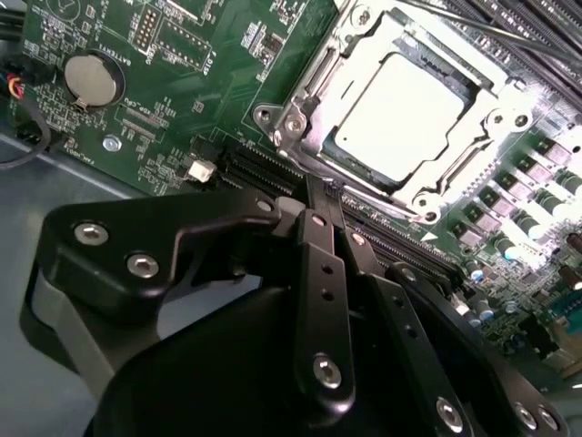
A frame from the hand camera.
i need the depth for point (393, 303)
[A] 52 mm
[B] 92 mm
[C] 163 mm
[D] 29 mm
=> [B]
Estimate the distance from the camera to the green motherboard near (118, 137).
[A] 58 mm
[B] 159 mm
[C] 35 mm
[D] 96 mm
=> [B]
Along the viewing direction, how far away is point (317, 144)?
[A] 75 mm
[B] 151 mm
=> [B]
Depth reading at point (516, 57)?
[A] 296 mm
[B] 139 mm
=> [B]
depth of the cpu cover near (495, 124)
[A] 73 mm
[B] 297 mm
[C] 147 mm
[D] 36 mm
=> [C]
Report the point-to-point distance between point (144, 167) and the cpu cover near (495, 124).
[A] 40 mm
[B] 79 mm
[C] 21 mm
[D] 154 mm
=> [D]
I'd like to know which is nearer the camera: point (144, 167) or point (307, 187).
[A] point (144, 167)
[B] point (307, 187)
=> [B]
